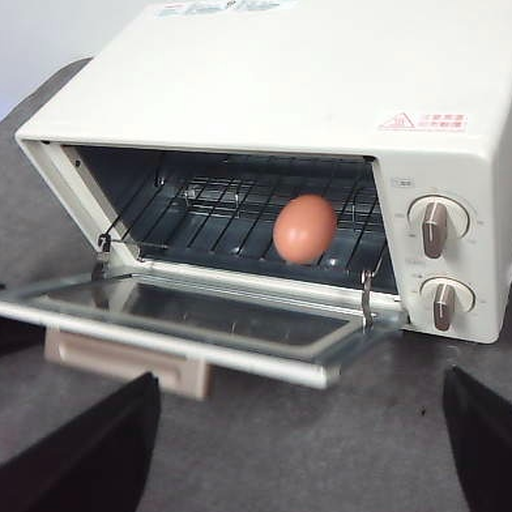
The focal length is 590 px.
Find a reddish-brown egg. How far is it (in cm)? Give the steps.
Pixel: (303, 227)
Edge pixels: (288, 261), (320, 196)
Size in pixels = √((320 − 288)² + (261 − 196)²) = 72 px
Real size ≈ 5.5 cm
Distance = focal length × real size ÷ size in pixels = 590 × 5.5 ÷ 72 = 45.1 cm
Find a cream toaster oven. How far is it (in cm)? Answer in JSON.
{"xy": [329, 67], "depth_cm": 40.6}
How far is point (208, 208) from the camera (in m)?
0.634
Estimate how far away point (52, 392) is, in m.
0.534
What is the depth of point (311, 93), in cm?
38.8
